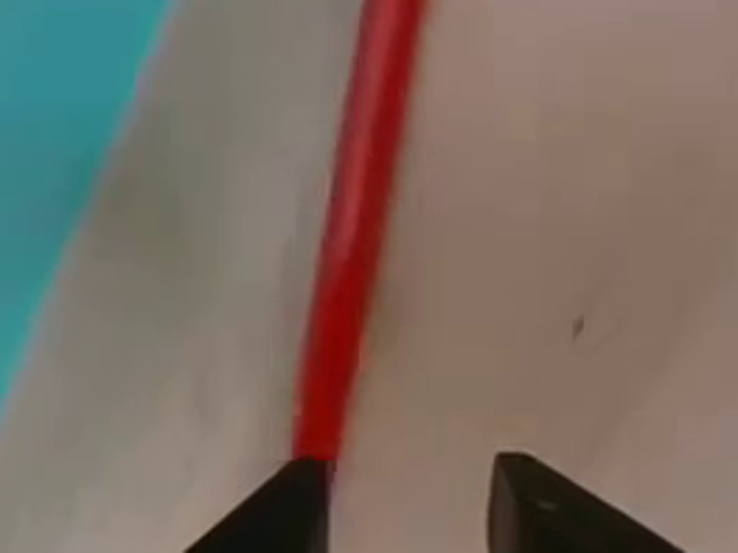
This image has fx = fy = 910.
Work out how far the thin red pencil @ x=360, y=169 is from the camera's viewpoint. Use a full sentence.
=> The thin red pencil @ x=360, y=169 appears at a camera distance of 12.0 centimeters.
The spot at x=447, y=329 — depth? Use a full sentence.
=> The photo places the spot at x=447, y=329 at a depth of 12.6 centimeters.
From the camera, how far is the spot at x=203, y=49? Use a full sentence.
=> Looking through the camera, the spot at x=203, y=49 is about 12.4 centimeters away.
Checking: how far is the spot at x=214, y=175 from my camera right now? Use a full sentence.
=> The distance between the camera and the spot at x=214, y=175 comes out to 12.6 centimeters.
Are the camera and the spot at x=593, y=57 less than 8.2 centimeters apart? Yes or no?
=> No
How far is the spot at x=433, y=402 located from the thin red pencil @ x=360, y=169? Use a full sentence.
=> The direct distance between the spot at x=433, y=402 and the thin red pencil @ x=360, y=169 works out to 3.4 centimeters.
What depth would a depth sensor at the camera report for the spot at x=599, y=200? Use a full sentence.
=> The camera sees the spot at x=599, y=200 at a depth of 12.2 centimeters.
What's the distance from my viewpoint to the spot at x=660, y=110? Tell me briefly.
=> The spot at x=660, y=110 is at a depth of 12.0 centimeters.
